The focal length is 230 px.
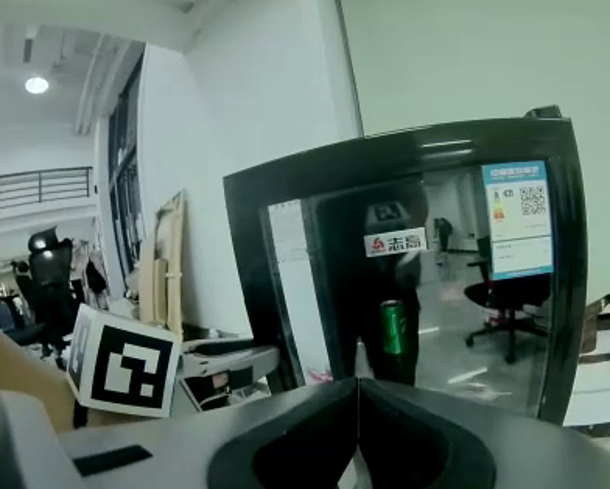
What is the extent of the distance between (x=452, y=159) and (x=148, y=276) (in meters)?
2.29

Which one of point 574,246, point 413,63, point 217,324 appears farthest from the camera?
point 217,324

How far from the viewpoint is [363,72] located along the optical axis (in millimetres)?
998

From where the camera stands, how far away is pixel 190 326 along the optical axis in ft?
6.22

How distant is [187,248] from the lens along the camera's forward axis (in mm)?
1809

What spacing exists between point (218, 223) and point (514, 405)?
1.58 m

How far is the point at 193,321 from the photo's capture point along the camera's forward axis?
1.94 metres

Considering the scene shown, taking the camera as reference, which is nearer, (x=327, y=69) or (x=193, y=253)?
(x=327, y=69)

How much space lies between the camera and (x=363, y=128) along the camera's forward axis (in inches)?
40.65

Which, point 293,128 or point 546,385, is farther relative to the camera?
point 293,128

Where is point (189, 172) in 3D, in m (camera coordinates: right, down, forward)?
(-0.859, -0.530, 1.692)

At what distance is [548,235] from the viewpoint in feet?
0.50

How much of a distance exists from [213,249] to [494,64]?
1.80 metres

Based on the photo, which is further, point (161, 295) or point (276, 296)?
point (161, 295)

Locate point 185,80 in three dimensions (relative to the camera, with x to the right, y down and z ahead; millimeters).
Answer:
(-1016, -1324, 1702)

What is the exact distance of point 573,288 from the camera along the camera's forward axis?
0.434ft

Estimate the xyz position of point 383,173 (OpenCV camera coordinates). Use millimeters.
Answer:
(72, -69, 211)

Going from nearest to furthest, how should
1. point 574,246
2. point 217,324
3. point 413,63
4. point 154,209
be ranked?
1. point 574,246
2. point 413,63
3. point 217,324
4. point 154,209

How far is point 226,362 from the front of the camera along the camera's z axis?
20.9 centimetres

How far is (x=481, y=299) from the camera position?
182 millimetres

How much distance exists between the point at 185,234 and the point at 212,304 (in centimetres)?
57.2

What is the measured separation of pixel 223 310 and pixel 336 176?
1.59 metres

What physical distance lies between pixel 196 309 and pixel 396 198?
199.0 centimetres
